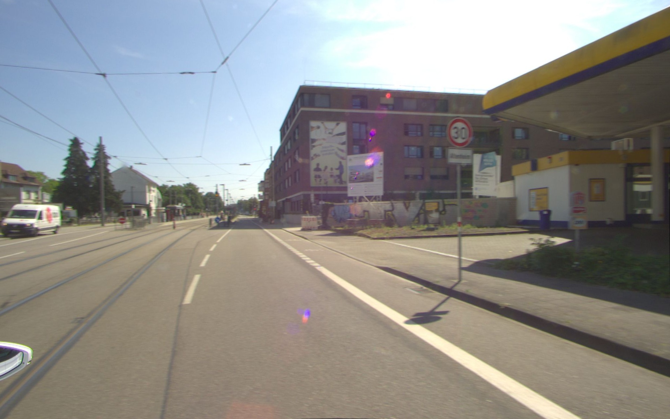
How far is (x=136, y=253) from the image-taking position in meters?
13.8

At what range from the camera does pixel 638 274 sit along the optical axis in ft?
20.2

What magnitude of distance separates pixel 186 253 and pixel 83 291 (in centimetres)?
663

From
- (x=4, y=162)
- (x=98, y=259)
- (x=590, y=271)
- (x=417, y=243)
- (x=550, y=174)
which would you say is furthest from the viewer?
(x=4, y=162)

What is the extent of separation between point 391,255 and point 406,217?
499 inches

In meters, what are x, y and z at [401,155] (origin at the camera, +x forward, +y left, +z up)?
(47.33, -9.07, 7.96)

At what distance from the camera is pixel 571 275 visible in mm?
7277

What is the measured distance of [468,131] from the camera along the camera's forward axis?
727cm

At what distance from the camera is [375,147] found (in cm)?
4672

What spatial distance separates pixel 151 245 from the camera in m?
17.5

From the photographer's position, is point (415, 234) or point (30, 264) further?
point (415, 234)

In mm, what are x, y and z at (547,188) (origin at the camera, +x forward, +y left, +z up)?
(17906, -11093, 1374)

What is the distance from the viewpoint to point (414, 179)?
48058mm

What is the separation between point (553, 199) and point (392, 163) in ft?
100

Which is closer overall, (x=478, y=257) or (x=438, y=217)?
(x=478, y=257)

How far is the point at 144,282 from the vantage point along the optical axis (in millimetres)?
7822

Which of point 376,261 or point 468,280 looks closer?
point 468,280

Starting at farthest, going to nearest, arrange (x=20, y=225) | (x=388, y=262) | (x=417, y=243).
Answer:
(x=20, y=225) > (x=417, y=243) > (x=388, y=262)

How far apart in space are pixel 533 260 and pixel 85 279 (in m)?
11.0

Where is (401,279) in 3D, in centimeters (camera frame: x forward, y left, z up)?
(838, -161, -149)

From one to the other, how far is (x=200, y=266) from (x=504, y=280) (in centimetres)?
810

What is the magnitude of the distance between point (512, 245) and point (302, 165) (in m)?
34.4

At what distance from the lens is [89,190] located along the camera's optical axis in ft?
225
